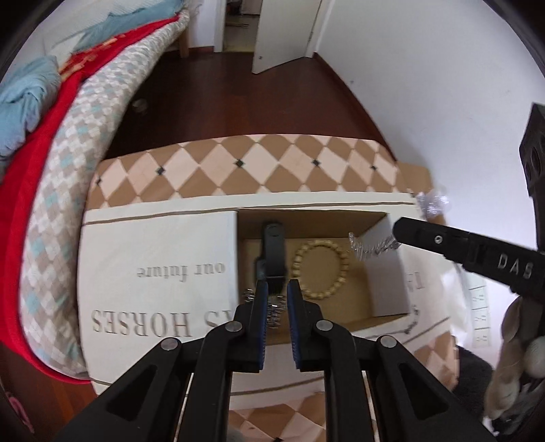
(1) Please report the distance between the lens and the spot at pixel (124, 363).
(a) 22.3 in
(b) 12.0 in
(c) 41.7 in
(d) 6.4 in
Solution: (d)
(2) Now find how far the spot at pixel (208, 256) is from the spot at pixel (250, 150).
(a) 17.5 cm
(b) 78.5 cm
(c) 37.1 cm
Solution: (a)
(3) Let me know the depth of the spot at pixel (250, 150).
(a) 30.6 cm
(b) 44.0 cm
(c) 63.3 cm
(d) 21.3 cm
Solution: (a)
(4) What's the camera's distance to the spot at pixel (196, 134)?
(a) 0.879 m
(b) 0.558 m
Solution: (a)
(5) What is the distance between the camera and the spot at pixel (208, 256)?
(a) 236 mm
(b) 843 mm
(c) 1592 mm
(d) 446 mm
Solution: (a)
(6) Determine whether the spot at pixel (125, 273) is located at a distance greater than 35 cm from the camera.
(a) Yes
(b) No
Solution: (b)
